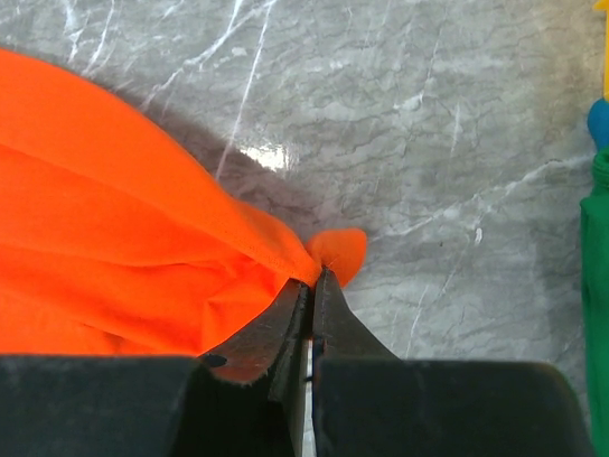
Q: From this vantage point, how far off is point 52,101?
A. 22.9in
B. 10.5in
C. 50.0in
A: B.
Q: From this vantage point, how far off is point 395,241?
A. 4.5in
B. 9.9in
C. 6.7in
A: B.
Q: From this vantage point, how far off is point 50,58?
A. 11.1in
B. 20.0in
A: A.
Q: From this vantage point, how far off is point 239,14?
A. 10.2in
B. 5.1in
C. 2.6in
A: A.
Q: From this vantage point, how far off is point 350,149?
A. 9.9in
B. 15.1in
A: A.
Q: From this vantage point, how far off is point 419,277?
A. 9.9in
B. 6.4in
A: A.
